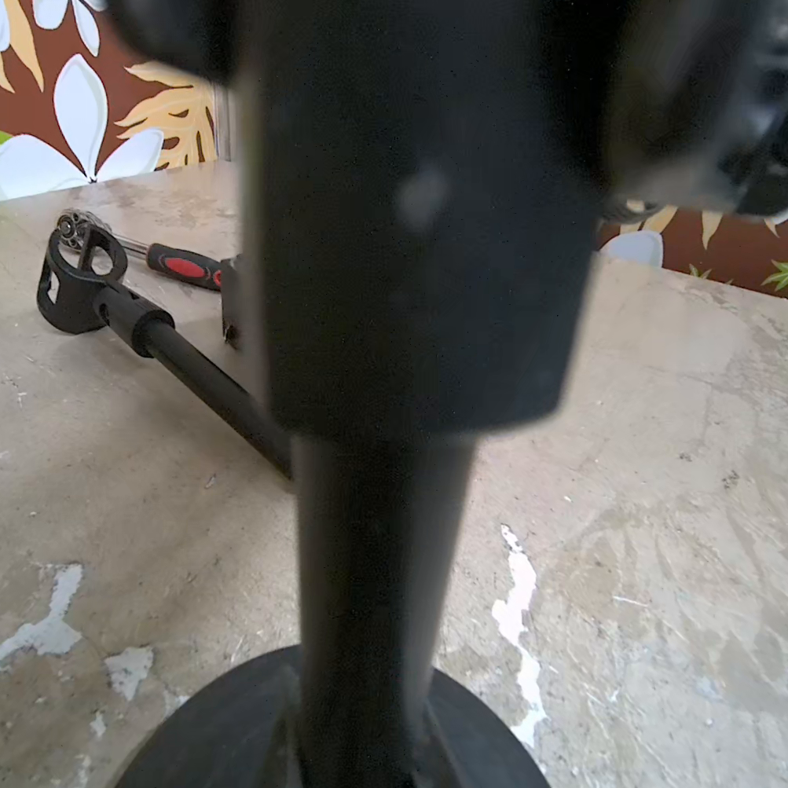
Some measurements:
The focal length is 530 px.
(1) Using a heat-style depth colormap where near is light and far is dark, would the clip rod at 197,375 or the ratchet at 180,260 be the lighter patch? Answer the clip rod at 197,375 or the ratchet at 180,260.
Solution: the clip rod
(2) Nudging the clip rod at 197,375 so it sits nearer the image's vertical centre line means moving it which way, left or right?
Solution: right
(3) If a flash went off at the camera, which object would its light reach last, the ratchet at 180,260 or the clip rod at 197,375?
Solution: the ratchet
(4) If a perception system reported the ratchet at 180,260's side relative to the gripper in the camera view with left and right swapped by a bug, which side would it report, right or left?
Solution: right
